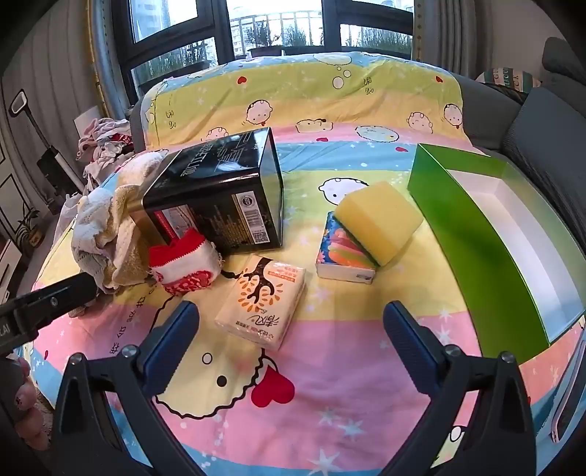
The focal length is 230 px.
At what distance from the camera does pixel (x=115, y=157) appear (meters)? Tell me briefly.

Roughly 0.544 m from the viewpoint.

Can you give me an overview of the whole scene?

Several items are laid out on a colourful cartoon cloth, including a large black box, smaller boxes, a yellow block and some crumpled fabric, with an open green bin with a white inside on the right. Black gripper fingers come in from the bottom on both sides. Behind the cloth are dark grey cushions, curtains and windows with plants outside.

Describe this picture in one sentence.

A two-fingered black gripper reaches toward a group of boxes, a yellow foam-like block and a green bin on a bright cartoon-patterned cloth.

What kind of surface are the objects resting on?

They are on a colourful cloth with pink, yellow and blue bands and cartoon characters.

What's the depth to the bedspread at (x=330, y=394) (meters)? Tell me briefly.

Depth: 0.130 m.

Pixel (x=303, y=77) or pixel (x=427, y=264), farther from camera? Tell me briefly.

Pixel (x=303, y=77) is the farther one.

